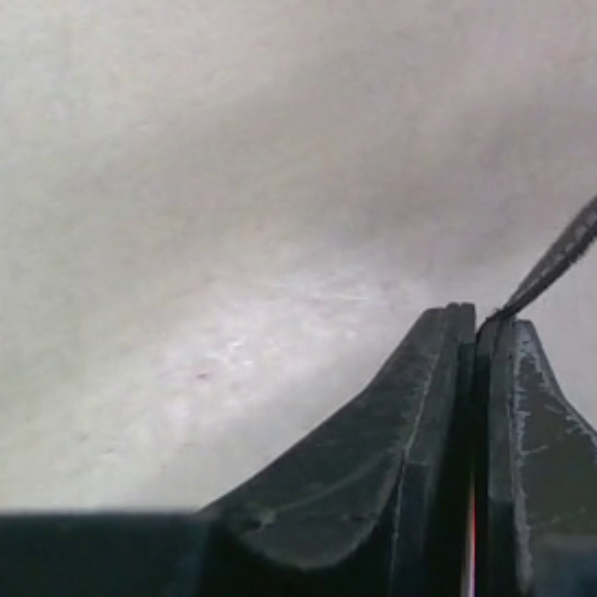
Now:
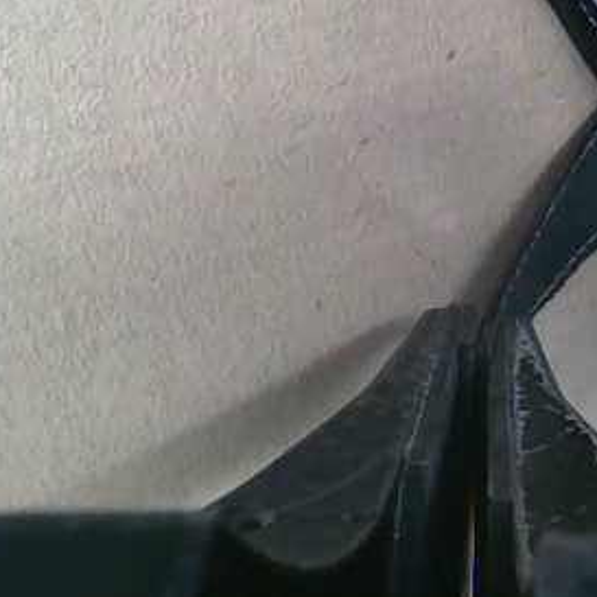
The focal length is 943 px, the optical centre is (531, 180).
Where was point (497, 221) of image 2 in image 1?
hidden
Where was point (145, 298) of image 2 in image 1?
out of view
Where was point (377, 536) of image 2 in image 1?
on the gripper
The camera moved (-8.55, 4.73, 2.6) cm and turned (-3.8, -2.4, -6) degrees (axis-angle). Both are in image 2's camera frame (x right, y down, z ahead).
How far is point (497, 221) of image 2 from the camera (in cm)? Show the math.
In image 1: hidden, so can't triangulate
Depth by eye ≈ 16.6 cm
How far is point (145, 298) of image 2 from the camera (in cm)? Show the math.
In image 1: out of view, so can't triangulate
Depth by eye ≈ 14.1 cm
